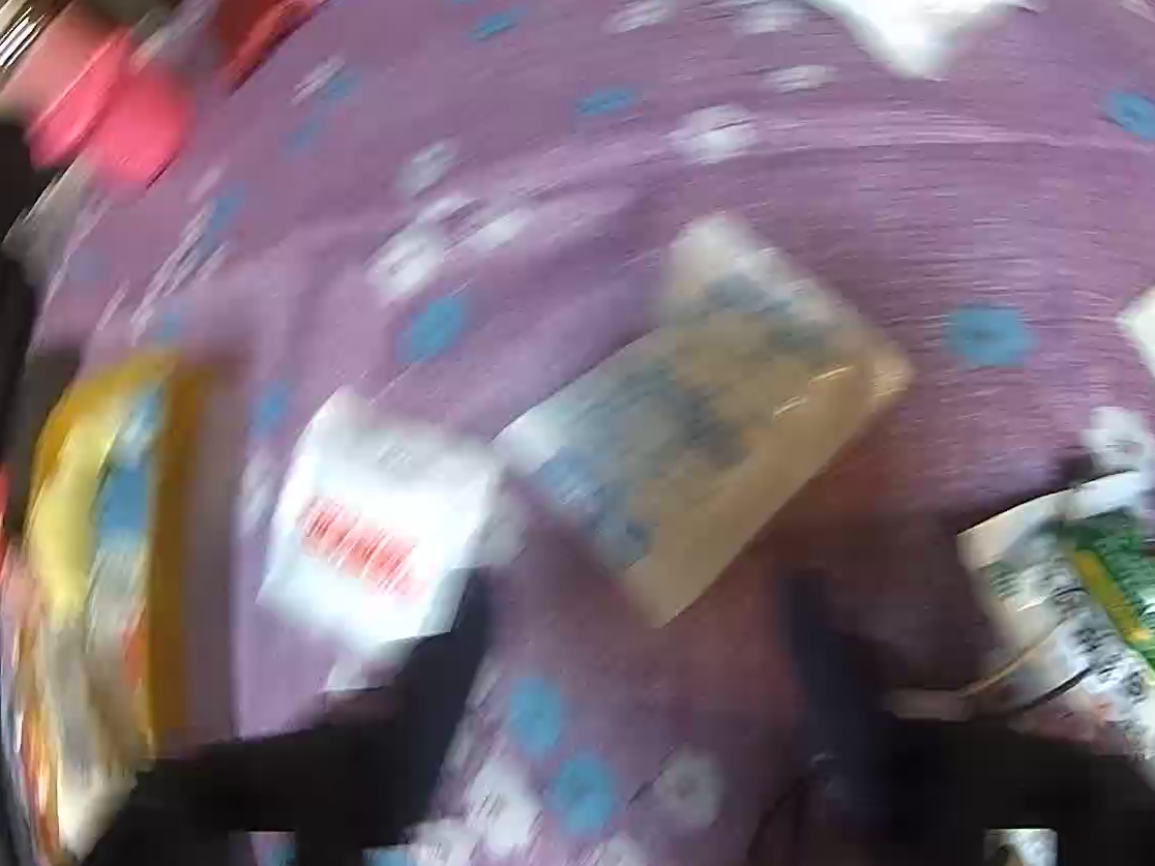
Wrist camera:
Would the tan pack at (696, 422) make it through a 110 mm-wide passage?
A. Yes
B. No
A
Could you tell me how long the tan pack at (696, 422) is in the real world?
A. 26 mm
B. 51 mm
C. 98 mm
C
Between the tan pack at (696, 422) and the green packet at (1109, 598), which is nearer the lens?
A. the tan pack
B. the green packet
B
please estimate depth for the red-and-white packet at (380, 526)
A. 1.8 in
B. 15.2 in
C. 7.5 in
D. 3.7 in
C
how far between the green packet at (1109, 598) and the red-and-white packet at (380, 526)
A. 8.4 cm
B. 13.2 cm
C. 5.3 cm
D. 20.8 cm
D
